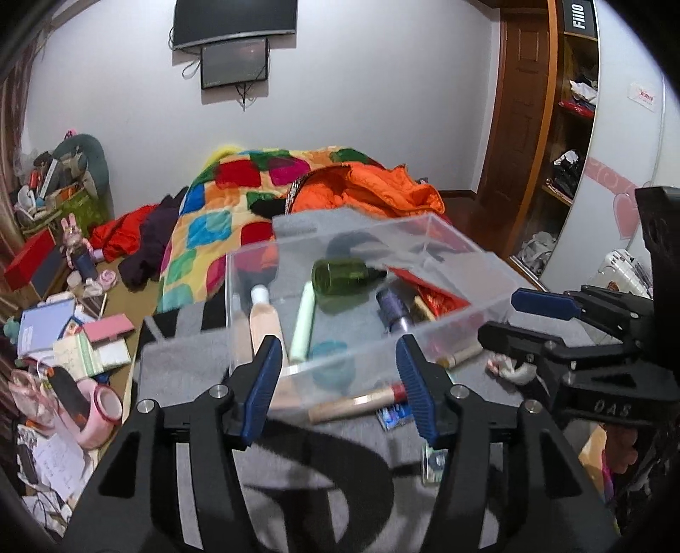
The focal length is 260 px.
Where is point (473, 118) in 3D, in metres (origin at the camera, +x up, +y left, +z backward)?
(1.404, -1.199, -1.827)

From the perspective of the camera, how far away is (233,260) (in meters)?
0.258

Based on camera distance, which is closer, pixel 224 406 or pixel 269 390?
pixel 224 406

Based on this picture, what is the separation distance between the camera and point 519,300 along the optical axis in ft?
0.552

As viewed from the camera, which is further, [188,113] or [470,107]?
[470,107]

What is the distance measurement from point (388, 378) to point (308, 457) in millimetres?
93

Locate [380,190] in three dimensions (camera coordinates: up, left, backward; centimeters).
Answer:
(18.0, -8.7, -53.8)

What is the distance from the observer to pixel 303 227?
17.32 inches

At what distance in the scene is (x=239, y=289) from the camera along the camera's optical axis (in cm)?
25.7

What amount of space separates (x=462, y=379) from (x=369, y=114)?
1859 millimetres

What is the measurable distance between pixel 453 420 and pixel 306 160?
938 millimetres

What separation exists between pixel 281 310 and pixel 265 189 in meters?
0.591

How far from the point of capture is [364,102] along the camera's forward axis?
152.8 cm

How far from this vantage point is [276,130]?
4.860ft

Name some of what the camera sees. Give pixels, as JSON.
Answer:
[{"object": "clear plastic bin", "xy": [489, 298]}]

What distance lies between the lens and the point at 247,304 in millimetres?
283

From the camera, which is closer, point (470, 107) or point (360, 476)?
point (360, 476)

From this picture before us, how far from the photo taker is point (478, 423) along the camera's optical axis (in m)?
0.058
